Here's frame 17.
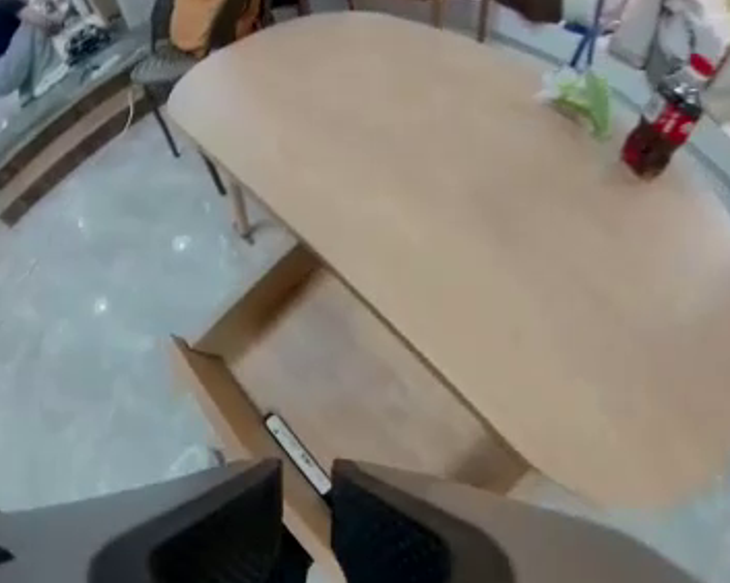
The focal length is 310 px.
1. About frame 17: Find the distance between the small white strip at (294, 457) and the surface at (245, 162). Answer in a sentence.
The small white strip at (294, 457) and the surface at (245, 162) are 14.1 in apart.
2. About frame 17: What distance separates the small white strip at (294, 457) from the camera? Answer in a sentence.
The small white strip at (294, 457) is at a depth of 12.1 in.
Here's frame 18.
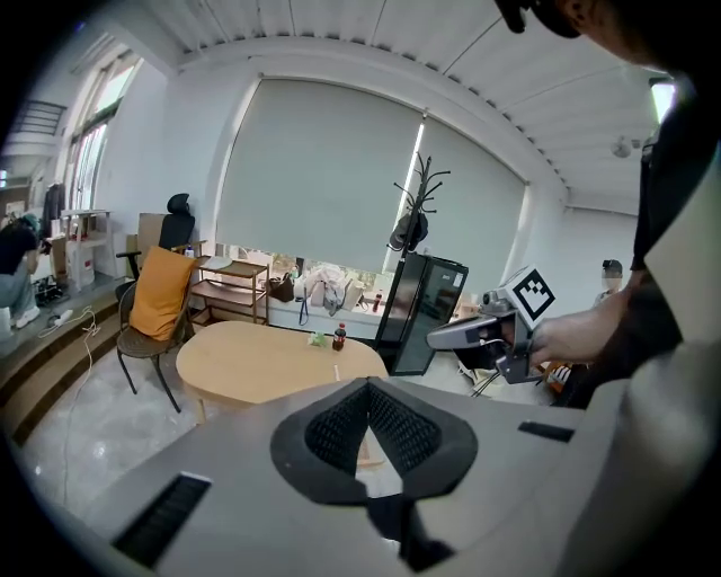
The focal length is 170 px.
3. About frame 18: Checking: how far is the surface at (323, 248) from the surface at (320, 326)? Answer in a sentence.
The direct distance between the surface at (323, 248) and the surface at (320, 326) works out to 29.5 in.
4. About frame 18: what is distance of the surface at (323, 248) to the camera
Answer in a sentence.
Relative to the camera, the surface at (323, 248) sits at a depth of 62.2 in.
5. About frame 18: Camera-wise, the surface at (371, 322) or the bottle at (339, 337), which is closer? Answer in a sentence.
Of the surface at (371, 322) and the bottle at (339, 337), the one in front from the camera's view is the bottle at (339, 337).
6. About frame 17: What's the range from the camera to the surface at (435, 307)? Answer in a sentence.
Looking through the camera, the surface at (435, 307) is about 10.4 in away.
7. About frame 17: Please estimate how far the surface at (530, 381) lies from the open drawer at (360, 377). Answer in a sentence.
The actual distance between the surface at (530, 381) and the open drawer at (360, 377) is close to 7.2 in.
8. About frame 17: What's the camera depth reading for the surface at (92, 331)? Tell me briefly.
The surface at (92, 331) sits 30.0 in from the camera.
